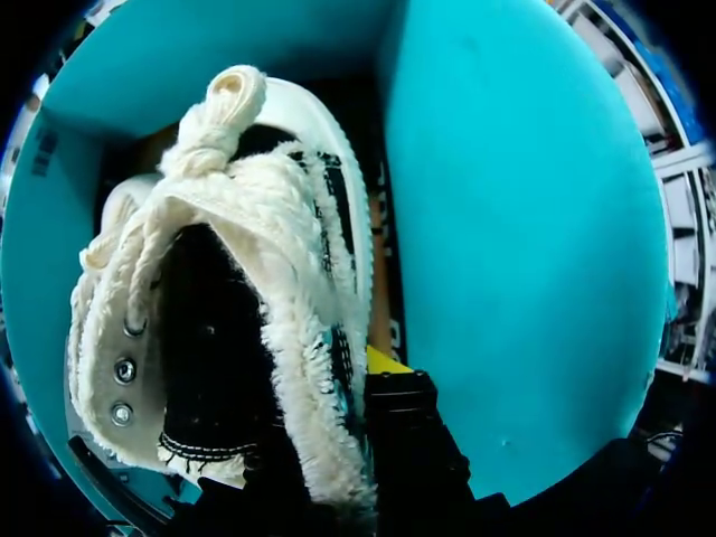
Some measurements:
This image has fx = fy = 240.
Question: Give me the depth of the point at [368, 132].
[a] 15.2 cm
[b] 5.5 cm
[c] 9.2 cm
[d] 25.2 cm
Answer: [a]

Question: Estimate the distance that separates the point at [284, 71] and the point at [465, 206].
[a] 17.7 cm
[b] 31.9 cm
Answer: [a]

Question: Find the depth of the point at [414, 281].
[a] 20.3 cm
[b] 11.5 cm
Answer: [b]

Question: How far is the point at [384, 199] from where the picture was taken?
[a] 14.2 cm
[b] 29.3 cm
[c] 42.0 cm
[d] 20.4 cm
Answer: [a]

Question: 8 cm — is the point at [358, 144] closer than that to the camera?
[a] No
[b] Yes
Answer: [a]

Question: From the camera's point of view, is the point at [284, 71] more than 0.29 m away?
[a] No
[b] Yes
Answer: [a]

